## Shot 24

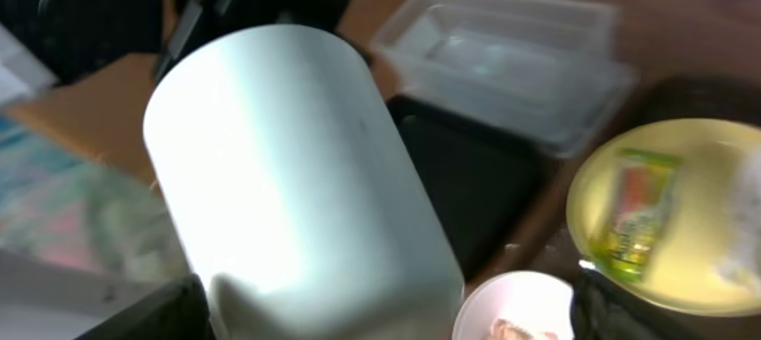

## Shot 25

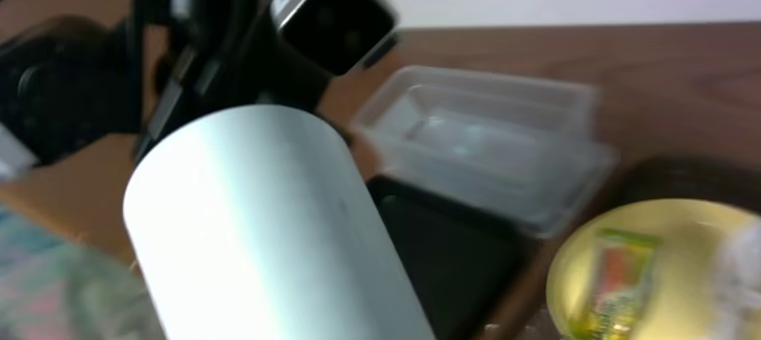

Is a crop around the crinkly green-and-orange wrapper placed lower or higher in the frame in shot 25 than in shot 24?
lower
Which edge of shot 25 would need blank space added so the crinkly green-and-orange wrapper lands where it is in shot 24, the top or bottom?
bottom
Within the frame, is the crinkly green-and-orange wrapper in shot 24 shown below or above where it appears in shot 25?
above
